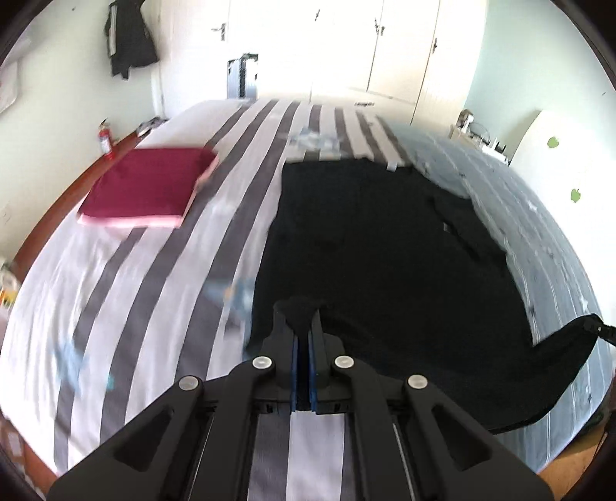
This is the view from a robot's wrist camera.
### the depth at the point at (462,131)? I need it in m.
1.343 meters

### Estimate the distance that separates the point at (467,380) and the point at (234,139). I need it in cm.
82.0 centimeters

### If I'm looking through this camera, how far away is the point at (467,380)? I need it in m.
0.243 meters

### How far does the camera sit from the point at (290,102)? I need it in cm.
98.4 centimeters

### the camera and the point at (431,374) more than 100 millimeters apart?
yes

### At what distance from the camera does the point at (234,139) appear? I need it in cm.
65.9 centimeters

